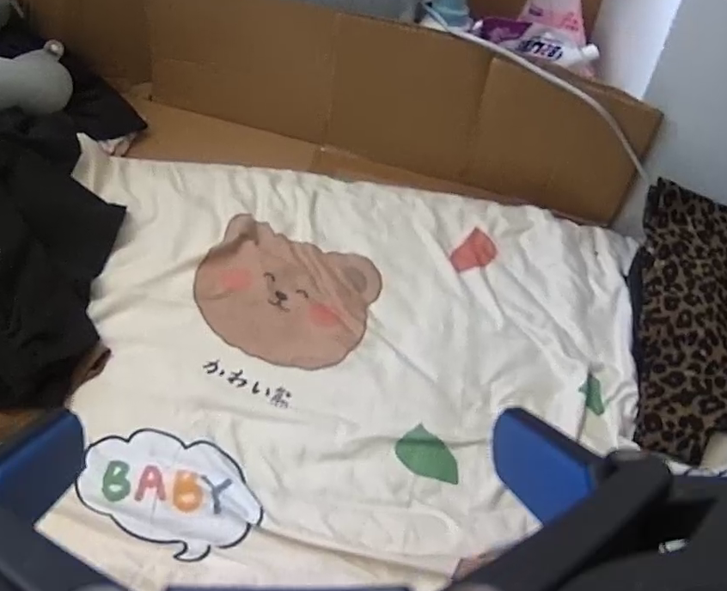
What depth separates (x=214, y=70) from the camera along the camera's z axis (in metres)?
0.833

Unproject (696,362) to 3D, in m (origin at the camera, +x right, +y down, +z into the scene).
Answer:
(0.354, 0.075, 0.616)

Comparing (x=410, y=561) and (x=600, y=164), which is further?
(x=600, y=164)

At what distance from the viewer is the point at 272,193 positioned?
777mm

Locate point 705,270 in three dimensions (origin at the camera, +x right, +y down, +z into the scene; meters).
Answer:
(0.398, -0.023, 0.671)

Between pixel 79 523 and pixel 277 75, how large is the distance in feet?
1.983

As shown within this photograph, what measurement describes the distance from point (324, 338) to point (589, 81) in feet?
1.353

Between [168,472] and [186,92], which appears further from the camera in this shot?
[186,92]

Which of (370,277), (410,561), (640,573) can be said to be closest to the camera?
(640,573)

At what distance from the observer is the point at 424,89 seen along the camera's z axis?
759 mm

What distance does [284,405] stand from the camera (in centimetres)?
59.7

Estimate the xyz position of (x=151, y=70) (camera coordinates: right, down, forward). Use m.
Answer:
(-0.300, -0.322, 0.850)

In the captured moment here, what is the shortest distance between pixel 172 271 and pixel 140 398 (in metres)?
0.157

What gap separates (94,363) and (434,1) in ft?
1.941

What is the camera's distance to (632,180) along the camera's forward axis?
2.449 feet

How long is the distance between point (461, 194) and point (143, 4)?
49.4 centimetres

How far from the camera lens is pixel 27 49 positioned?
0.757 metres

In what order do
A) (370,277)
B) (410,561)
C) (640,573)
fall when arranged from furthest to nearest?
(370,277), (410,561), (640,573)

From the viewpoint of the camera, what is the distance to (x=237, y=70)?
2.707 ft

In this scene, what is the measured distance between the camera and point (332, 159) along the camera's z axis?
86.7 centimetres

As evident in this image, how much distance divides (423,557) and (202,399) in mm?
250

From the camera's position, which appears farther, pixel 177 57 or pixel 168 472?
pixel 177 57

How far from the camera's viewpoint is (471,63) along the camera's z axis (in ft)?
2.319
